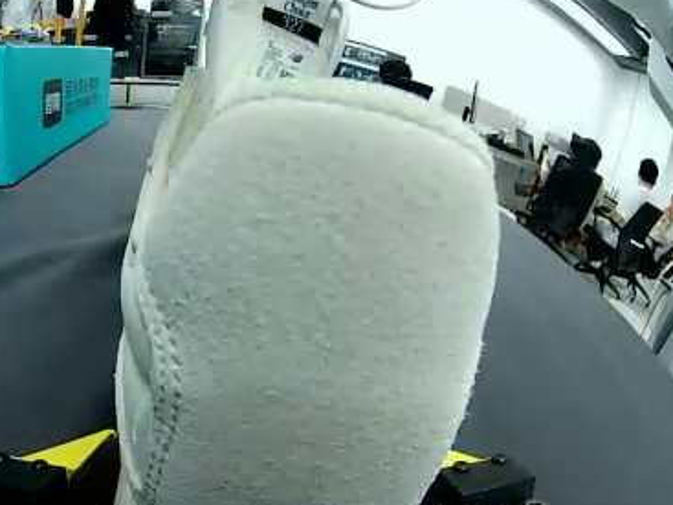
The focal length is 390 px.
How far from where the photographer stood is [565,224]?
2.866 m

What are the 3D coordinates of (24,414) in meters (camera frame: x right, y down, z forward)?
(-0.112, 0.059, 0.099)

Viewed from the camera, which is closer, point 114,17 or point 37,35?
point 114,17

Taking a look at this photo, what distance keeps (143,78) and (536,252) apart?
255.6 cm

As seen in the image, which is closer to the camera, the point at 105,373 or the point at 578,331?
the point at 105,373

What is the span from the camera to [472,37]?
2.998m

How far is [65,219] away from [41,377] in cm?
16.3

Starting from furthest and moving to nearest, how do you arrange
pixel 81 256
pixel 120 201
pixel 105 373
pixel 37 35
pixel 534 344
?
pixel 37 35 > pixel 120 201 > pixel 534 344 > pixel 81 256 > pixel 105 373

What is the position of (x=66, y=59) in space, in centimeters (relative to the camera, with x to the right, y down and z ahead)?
(-30.6, -24.9, 34.4)

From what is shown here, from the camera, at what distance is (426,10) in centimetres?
280.3

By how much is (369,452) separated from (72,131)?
1.732 feet

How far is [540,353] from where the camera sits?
0.792 feet

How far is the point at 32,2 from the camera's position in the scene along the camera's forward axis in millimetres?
1893

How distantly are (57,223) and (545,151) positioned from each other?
13.323 feet

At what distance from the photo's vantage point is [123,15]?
5.386 feet

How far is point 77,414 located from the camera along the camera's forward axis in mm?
110

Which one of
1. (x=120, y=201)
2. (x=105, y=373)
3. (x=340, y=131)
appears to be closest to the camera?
(x=340, y=131)

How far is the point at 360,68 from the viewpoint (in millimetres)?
2906

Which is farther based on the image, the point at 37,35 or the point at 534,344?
the point at 37,35

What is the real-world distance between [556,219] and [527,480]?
3361 millimetres

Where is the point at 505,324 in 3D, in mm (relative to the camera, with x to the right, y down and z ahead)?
(126, 48, 264)

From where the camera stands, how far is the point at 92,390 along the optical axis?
122mm
